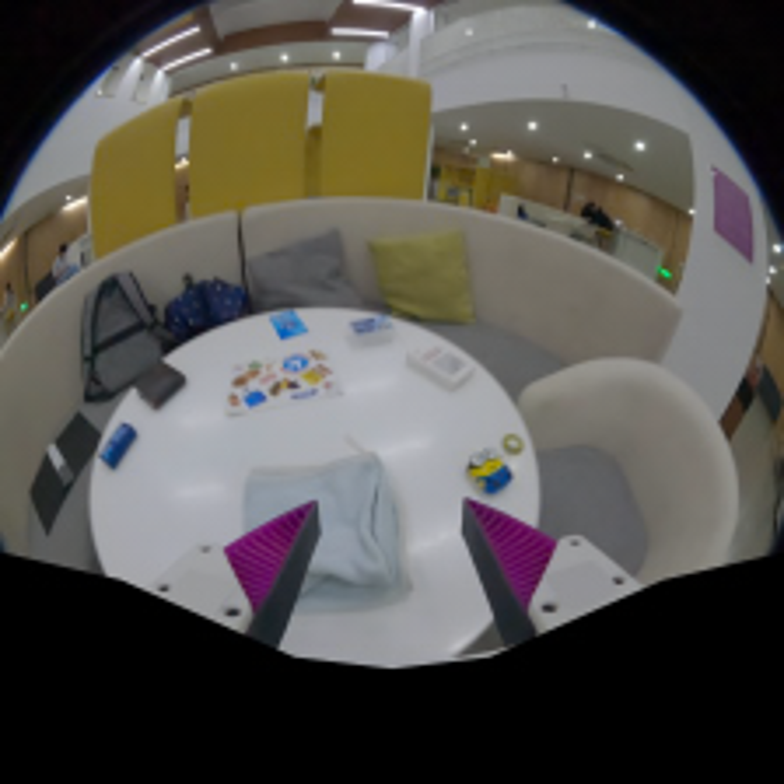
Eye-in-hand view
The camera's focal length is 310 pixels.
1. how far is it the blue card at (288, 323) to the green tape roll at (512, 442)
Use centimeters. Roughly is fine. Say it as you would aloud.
fifty-seven centimetres
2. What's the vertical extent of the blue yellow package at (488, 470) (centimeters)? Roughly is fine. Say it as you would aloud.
three centimetres
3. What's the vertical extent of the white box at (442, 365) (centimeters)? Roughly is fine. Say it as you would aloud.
two centimetres
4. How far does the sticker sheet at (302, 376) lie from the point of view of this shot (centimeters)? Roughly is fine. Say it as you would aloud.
fifty-seven centimetres
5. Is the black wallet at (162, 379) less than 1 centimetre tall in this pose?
no
